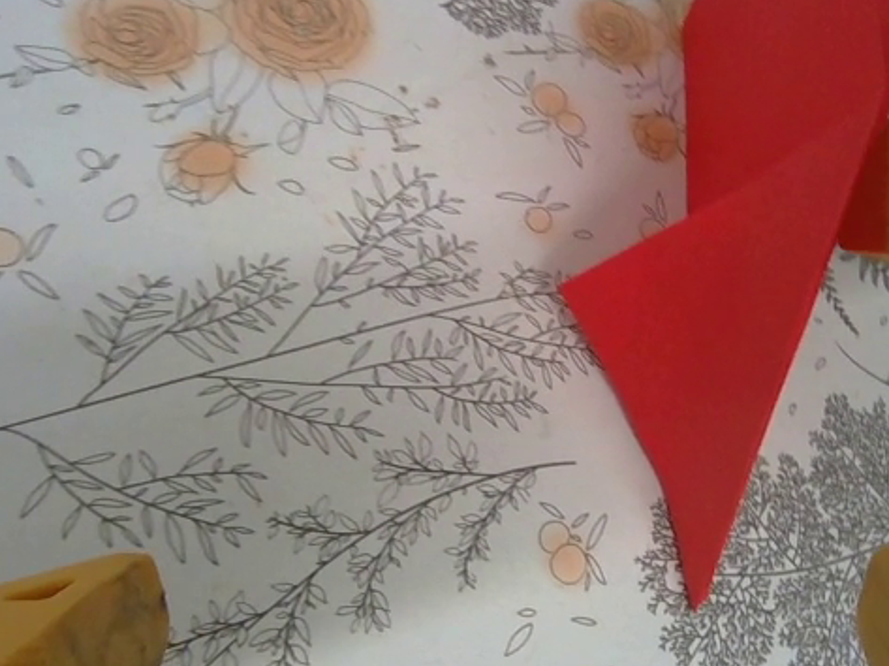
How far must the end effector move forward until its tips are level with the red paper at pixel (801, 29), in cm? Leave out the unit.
12.3
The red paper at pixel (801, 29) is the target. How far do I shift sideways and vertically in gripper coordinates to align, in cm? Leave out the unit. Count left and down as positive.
(-7.2, -5.7)
